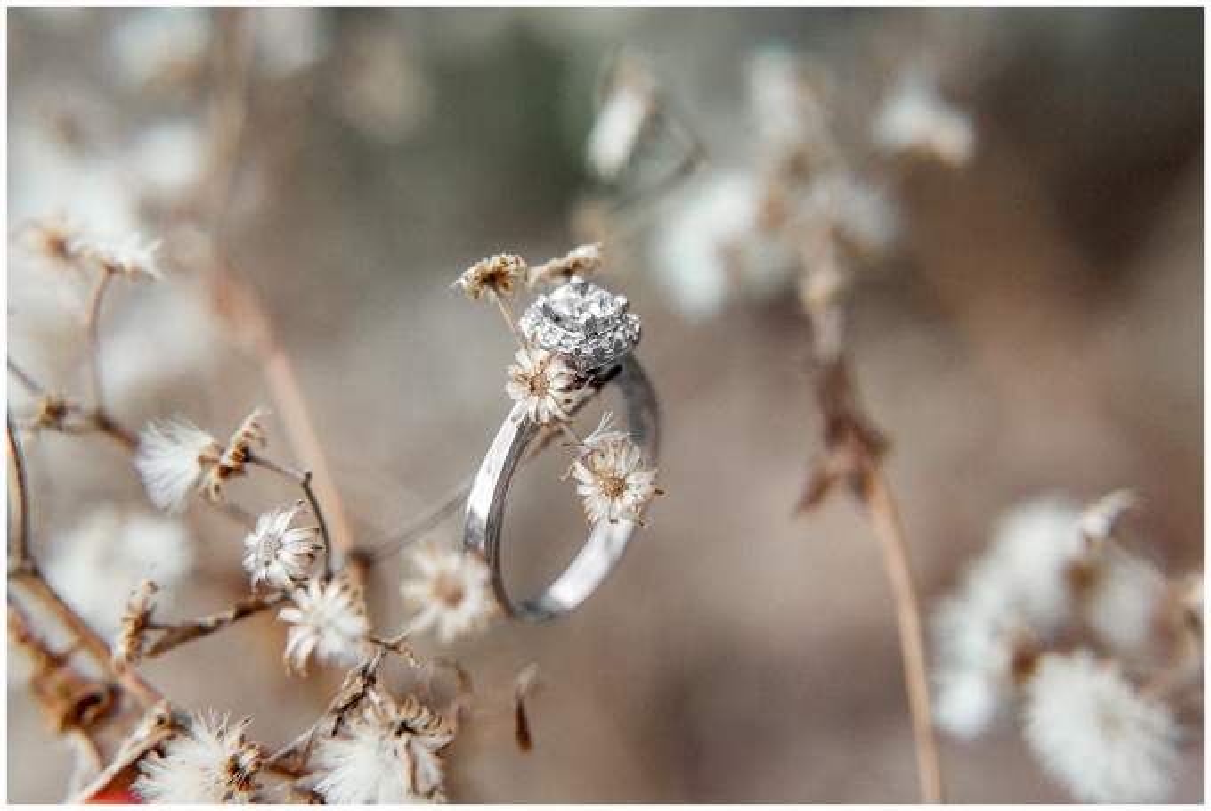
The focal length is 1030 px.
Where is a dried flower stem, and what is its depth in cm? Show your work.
Location: (907, 628)
Edge pixels: (878, 467), (935, 799)
Span in the image = √((935 − 878)² + (799 − 467)²) = 337 px
True span ≈ 2.9 cm
Depth = focal length × true span ÷ span in the image = 1030 × 2.9 ÷ 337 = 8.9 cm
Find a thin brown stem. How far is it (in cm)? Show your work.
Location: (20, 496)
Edge pixels: (11, 407), (24, 564)
Span in the image = √((24 − 11)² + (564 − 407)²) = 158 px
True span ≈ 1.1 cm
Depth = focal length × true span ÷ span in the image = 1030 × 1.1 ÷ 158 = 7.2 cm
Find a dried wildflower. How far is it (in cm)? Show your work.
Location: (1099, 731)
Edge pixels: (1035, 674), (1172, 795)
Span in the image = √((1172 − 1035)² + (795 − 674)²) = 183 px
True span ≈ 1.5 cm
Depth = focal length × true span ÷ span in the image = 1030 × 1.5 ÷ 183 = 8.4 cm
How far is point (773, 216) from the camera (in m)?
0.104
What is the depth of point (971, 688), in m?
0.095
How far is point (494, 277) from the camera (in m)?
0.064
